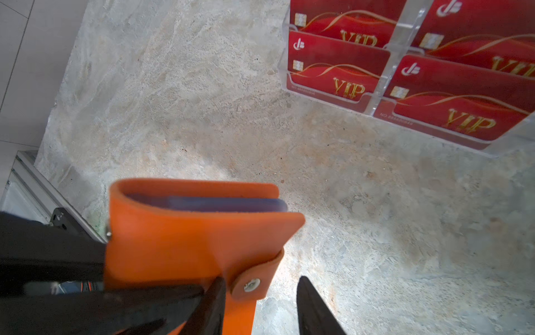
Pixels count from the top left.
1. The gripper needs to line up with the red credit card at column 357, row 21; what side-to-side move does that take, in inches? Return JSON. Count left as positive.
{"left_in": -3.2}
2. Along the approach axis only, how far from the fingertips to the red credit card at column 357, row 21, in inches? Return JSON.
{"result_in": 4.8}
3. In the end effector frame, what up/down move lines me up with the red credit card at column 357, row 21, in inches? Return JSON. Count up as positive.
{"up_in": 4.9}
